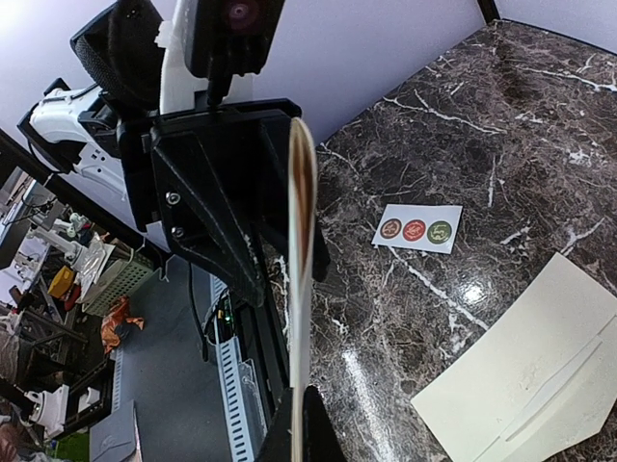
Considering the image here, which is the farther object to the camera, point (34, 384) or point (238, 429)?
point (34, 384)

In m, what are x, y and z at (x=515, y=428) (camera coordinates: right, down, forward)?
(0.191, 0.175, 0.214)

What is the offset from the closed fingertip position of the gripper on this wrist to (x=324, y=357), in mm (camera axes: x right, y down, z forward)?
(30, 102, 291)

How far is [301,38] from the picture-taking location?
0.55 m

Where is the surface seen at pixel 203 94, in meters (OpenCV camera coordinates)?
(-0.053, -0.077, 0.169)

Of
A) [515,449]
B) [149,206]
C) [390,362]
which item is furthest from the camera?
[390,362]

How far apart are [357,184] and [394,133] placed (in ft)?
0.39

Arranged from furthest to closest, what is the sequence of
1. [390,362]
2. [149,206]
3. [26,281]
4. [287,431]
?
[26,281]
[390,362]
[149,206]
[287,431]

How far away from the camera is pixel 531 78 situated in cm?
40.7

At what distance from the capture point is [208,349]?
51.3 cm

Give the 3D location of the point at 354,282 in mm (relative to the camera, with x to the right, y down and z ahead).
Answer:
(71, 66, 424)

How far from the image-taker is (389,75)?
631mm

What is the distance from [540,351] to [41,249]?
3918mm

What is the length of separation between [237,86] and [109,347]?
31.57 inches

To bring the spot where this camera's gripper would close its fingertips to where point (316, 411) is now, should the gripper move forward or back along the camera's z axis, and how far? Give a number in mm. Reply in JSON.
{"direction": "back", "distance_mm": 17}

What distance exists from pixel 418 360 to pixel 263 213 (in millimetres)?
248

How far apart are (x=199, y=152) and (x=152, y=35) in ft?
0.34

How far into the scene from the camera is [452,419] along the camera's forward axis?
25.5cm

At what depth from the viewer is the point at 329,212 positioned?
20.77 inches

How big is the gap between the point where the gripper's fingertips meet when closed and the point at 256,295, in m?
0.05

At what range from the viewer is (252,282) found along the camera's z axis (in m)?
0.13

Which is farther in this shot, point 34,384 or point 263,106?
point 34,384

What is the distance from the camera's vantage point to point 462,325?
1.003 feet

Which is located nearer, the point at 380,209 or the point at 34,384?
the point at 380,209

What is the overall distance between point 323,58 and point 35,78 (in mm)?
580

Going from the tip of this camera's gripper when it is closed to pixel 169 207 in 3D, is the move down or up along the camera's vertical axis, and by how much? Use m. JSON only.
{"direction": "up", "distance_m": 0.064}

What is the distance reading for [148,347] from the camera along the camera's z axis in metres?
0.63
